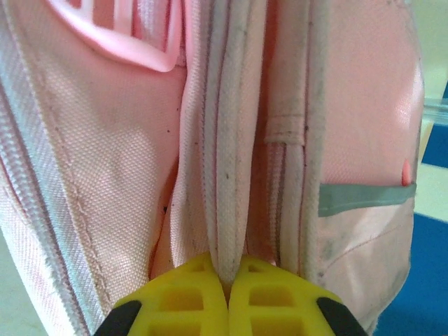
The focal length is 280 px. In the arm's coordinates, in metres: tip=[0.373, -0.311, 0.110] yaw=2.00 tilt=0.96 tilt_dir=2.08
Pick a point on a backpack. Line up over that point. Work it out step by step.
Backpack: at (105, 140)
Going straight down, the gripper lands at: (202, 254)
Offset right in the image ~ -0.015 m
Offset up in the image ~ 0.044 m
Image right, in the arm's axes = (cos(yaw), sin(yaw)) = (cos(2.00), sin(2.00)) = (-0.416, 0.909)
Image up, in the arm's axes = (-sin(yaw), cos(yaw)) = (-0.909, -0.416)
Move = offset right * image right + offset up * image up = -0.015 * (-0.416, 0.909) + 0.044 * (-0.909, -0.416) = (-0.034, -0.032) m
Target = tip + move = (0.373, -0.311) + (-0.034, -0.032) = (0.339, -0.343) m
Length of the move = sqrt((-0.034)**2 + (-0.032)**2) = 0.047 m
Already lined up (within 0.02 m)? 0.047 >= 0.02, so no
